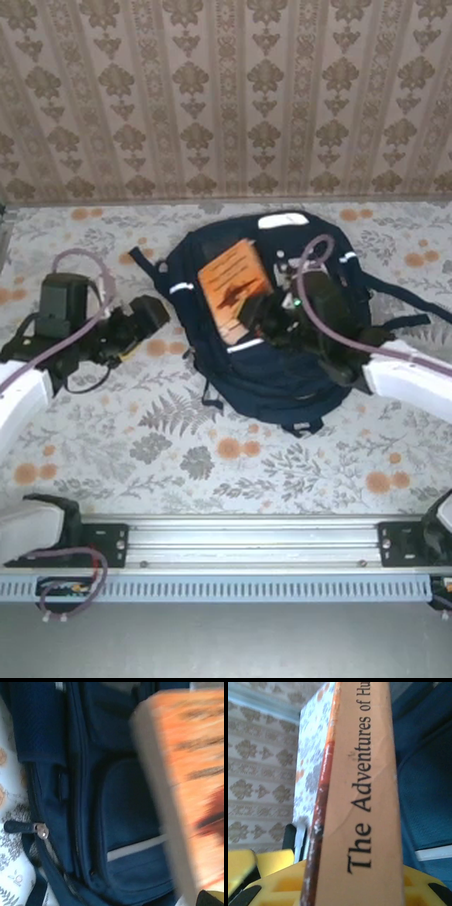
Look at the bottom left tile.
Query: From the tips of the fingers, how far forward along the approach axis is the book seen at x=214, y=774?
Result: 4.2 inches
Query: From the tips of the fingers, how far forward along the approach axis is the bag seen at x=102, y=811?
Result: 5.7 inches
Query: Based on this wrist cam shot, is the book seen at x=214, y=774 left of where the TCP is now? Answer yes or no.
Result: no
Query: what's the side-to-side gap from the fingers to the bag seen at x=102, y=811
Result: 0.3 inches to the right
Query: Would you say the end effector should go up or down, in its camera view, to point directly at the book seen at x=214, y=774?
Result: up
